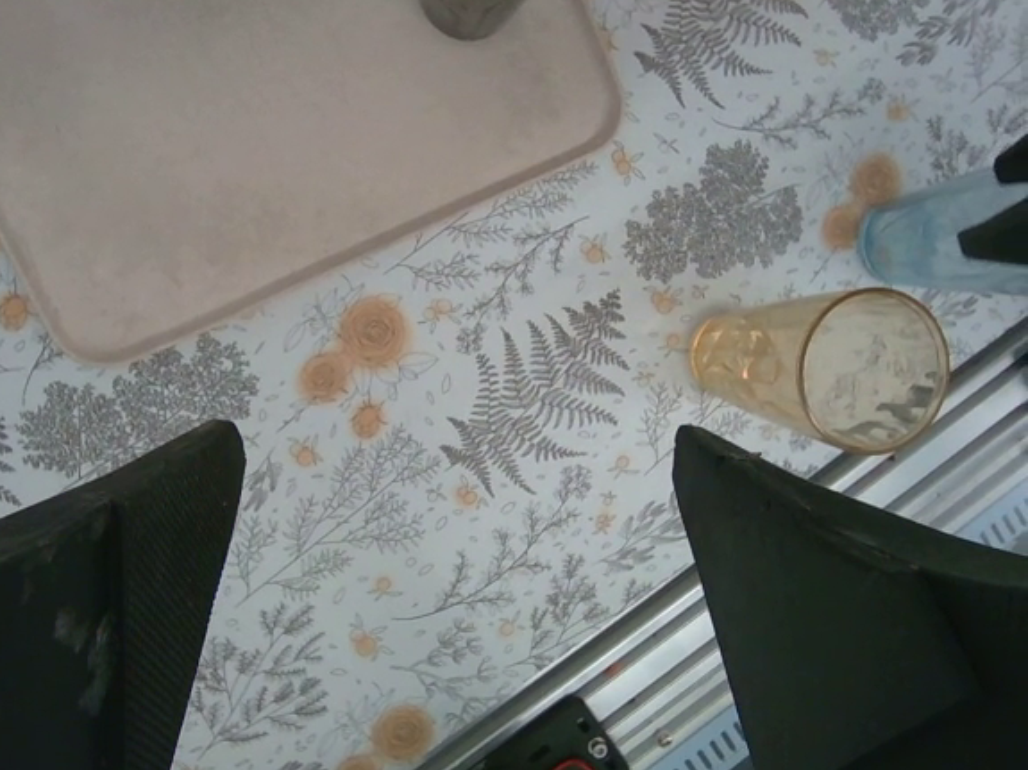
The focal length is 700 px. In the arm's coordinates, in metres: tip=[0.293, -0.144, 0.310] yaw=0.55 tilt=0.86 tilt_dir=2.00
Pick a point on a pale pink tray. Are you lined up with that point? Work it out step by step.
Pale pink tray: pixel (195, 111)
Going straight down, the gripper lands at: (395, 370)
Gap right in the image: about -0.121 m
Gap up in the image: about 0.157 m
Image right, in the arm's axes = (cos(yaw), sin(yaw)) = (cos(0.55), sin(0.55)) = (0.853, 0.523)
Image up, in the arm's axes = (-sin(yaw), cos(yaw)) = (-0.523, 0.853)
Move = gap right * image right + gap up * image up = -0.121 * (0.853, 0.523) + 0.157 * (-0.523, 0.853) = (-0.185, 0.071) m
New position = tip + move = (0.293, -0.144) + (-0.185, 0.071) = (0.108, -0.073) m
Length of the move = sqrt((-0.185)^2 + 0.071^2) = 0.198 m
Lined up (within 0.02 m)? 0.198 >= 0.02, so no
